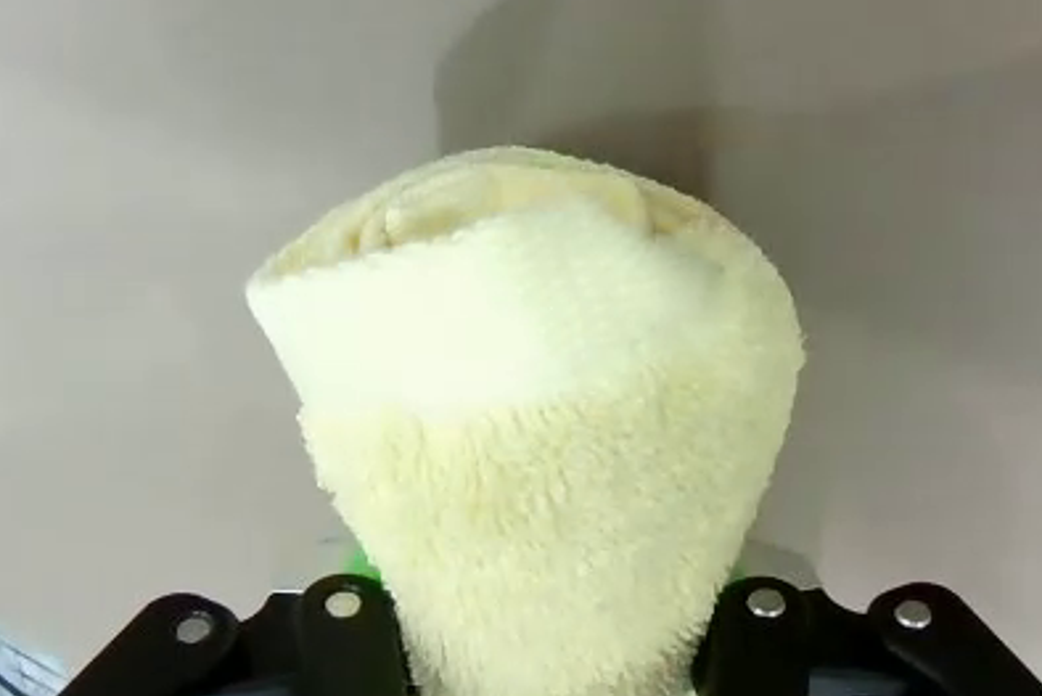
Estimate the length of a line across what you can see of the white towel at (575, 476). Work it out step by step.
True span ≈ 5.3 cm
Edge pixels: (368, 552), (791, 398)
Span in the image = √((791 - 368)² + (552 - 398)²) = 450 px
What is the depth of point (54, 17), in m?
0.17
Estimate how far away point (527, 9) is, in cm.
15.3
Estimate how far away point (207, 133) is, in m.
0.18
